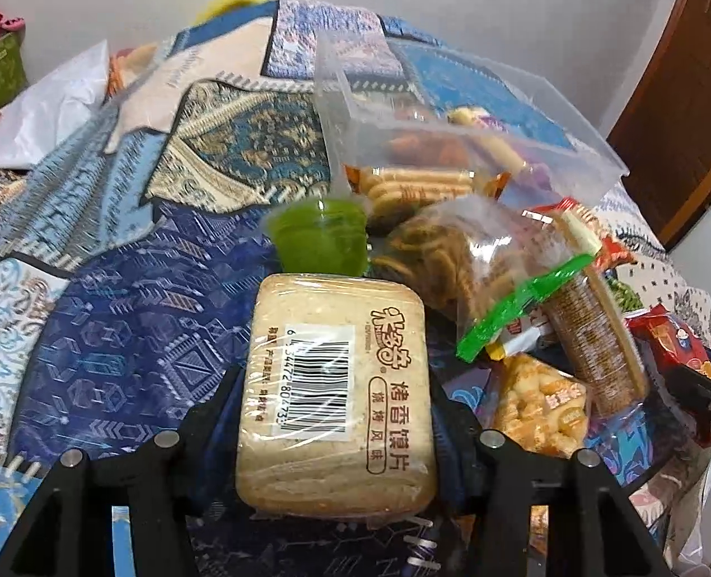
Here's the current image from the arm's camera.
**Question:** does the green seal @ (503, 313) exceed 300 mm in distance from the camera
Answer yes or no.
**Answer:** No.

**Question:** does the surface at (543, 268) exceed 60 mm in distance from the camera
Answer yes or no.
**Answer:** Yes.

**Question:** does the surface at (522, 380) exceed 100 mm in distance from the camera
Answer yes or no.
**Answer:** Yes.

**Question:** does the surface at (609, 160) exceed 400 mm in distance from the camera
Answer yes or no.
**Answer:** No.

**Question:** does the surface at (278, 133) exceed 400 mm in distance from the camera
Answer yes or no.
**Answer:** No.

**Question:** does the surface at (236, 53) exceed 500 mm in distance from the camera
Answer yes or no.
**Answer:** No.

